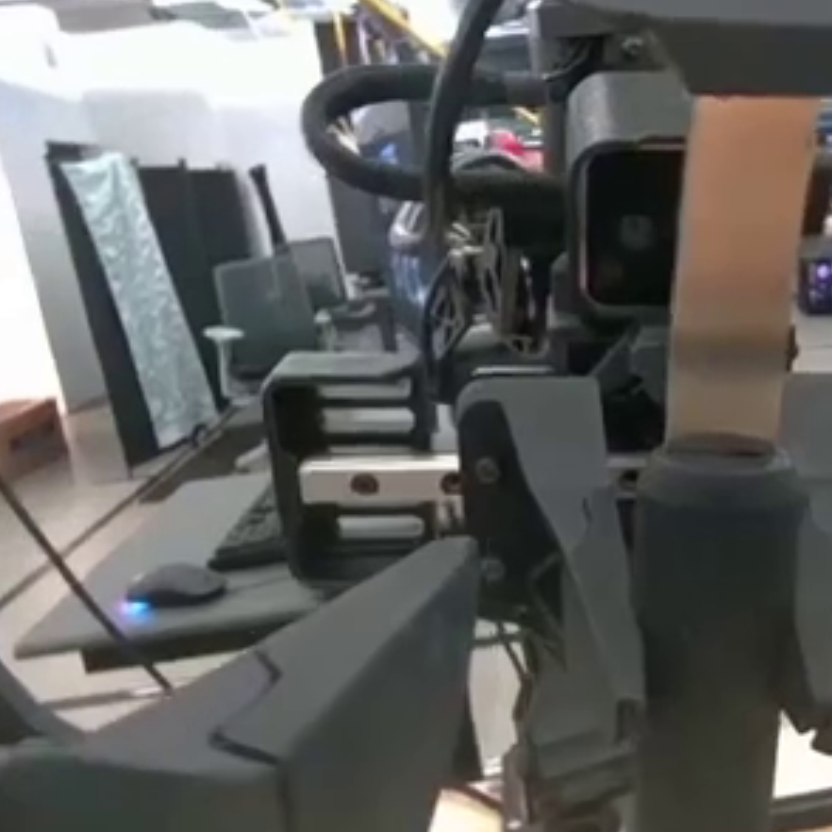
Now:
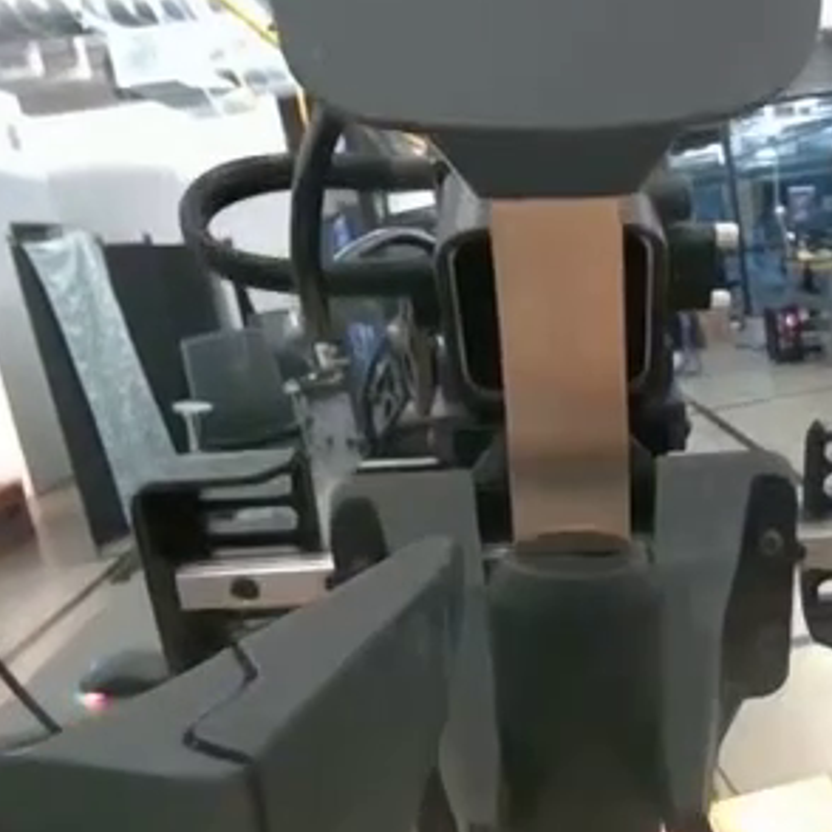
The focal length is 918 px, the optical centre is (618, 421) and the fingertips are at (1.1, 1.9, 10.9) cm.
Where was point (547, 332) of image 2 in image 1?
[728, 232]
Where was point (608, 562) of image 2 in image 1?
[757, 462]
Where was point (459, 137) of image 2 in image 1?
[687, 31]
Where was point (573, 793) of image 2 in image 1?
[699, 687]
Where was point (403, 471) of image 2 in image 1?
[527, 376]
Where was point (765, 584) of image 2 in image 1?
out of view
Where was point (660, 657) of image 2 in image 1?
[796, 559]
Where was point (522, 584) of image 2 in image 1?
[674, 479]
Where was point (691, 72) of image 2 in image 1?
out of view
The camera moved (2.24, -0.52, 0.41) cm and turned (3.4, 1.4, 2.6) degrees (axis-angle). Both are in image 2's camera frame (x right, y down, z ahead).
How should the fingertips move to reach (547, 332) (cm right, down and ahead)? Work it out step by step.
Match in image 1: (728, 232)
Lens distortion: small
With the camera's turn undone = (728, 232) rotated by (-3.4, -1.4, -2.6) degrees = (697, 284)
Shift in x = 697 - 547 = 150 px
Pixels from centre = 697 - 618 = 79 px
Depth = (focal length * move right - pixels from centre * move ahead) / shift = (918 * 2.24 - 79 * 0.41) / 150 = (2056.32 - 32.39) / 150 = 2023.93 / 150 = 13.5 cm
Right of the camera = (x - centre x) * depth / focal length = (547 - 618) * 13.5 / 918 = -1.0 cm
Down from the camera = (y - centre y) * depth / focal length = (332 - 421) * 13.5 / 918 = -1.3 cm
Offset = (right, down, depth) - fingertips = (-1.0, -1.3, 13.5) - (1.1, 1.9, 10.9) = (-2.1, -3.2, 2.6) cm
Would the fingertips close on that exact spot? no
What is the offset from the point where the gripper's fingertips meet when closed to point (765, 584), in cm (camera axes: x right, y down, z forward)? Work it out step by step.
Match in image 1: out of view, so can't triangulate
Estimated depth: about 19.0 cm
Right of the camera = (x - centre x) * depth / focal length = (765 - 618) * 19.0 / 918 = 3.0 cm
Down from the camera = (y - centre y) * depth / focal length = (584 - 421) * 19.0 / 918 = 3.4 cm
Offset = (right, down, depth) - fingertips = (3.0, 3.4, 19.0) - (1.1, 1.9, 10.9) = (1.9, 1.5, 8.1) cm
Would the fingertips close on that exact spot? no
